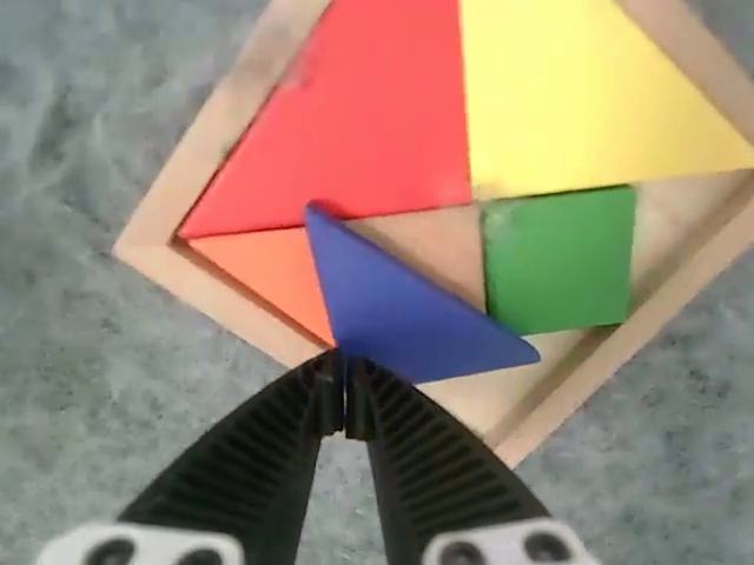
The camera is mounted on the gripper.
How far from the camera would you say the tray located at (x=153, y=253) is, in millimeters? Approximately 127 millimeters
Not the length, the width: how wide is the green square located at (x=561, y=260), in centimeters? Approximately 3.6 centimeters
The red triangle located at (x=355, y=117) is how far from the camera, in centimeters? Approximately 11.7 centimeters
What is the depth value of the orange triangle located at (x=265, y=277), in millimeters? Approximately 130 millimeters
